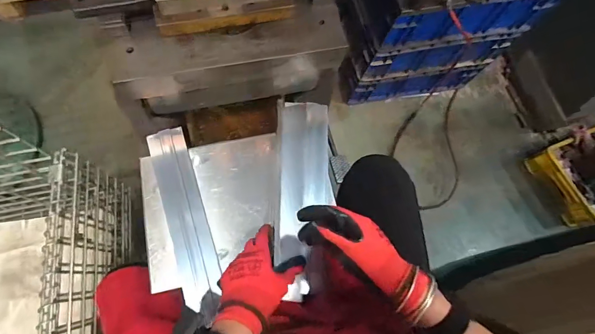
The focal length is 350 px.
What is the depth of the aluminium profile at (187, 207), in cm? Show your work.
Edge pixels: (160, 130), (202, 301)
Physical span ≈ 29.8 cm
Span in pixels = √((202 − 160)² + (301 − 130)²) = 176 px
Distance = focal length × physical span ÷ span in pixels = 350 × 29.8 ÷ 176 = 59.3 cm
